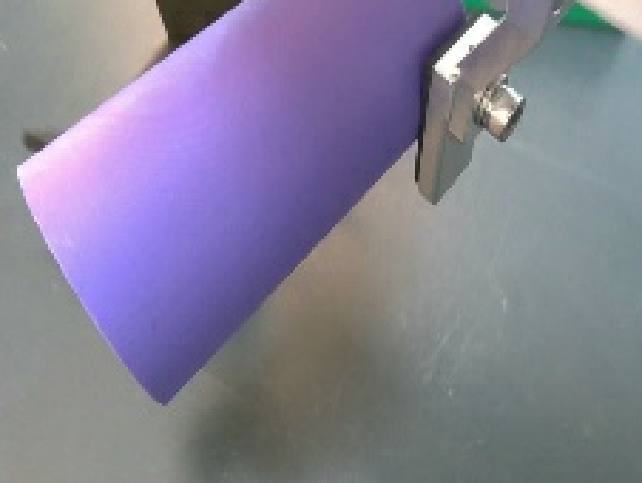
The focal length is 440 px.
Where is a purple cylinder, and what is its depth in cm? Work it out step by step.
Location: (188, 197)
Opposite edges: (79, 293), (461, 11)
Size in pixels = sqrt((461 - 79)^2 + (293 - 11)^2) = 475 px
Physical size ≈ 10.6 cm
Depth = focal length * physical size / size in pixels = 440 * 10.6 / 475 = 9.8 cm
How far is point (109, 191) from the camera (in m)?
0.09
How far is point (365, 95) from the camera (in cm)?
11.0
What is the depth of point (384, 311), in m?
0.21
